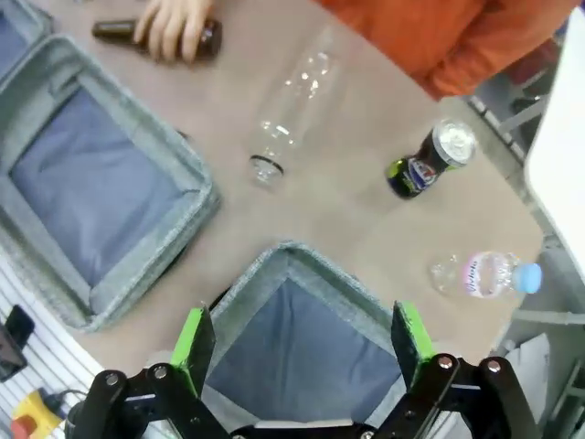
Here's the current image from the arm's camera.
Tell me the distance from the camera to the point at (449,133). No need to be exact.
approx. 320 mm
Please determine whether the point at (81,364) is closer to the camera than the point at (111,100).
no
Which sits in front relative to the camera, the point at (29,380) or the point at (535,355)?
the point at (29,380)
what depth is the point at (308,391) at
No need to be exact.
approx. 375 mm
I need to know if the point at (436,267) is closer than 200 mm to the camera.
no
